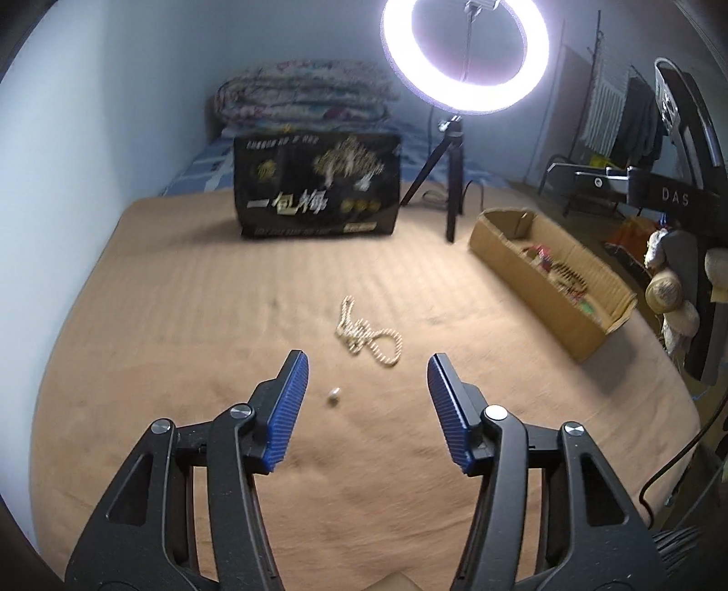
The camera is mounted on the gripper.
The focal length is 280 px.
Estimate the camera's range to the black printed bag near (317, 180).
about 14.4 inches
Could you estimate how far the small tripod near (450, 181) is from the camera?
about 16.4 inches
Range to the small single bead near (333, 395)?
about 8.9 inches
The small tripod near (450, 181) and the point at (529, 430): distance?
about 16.4 inches
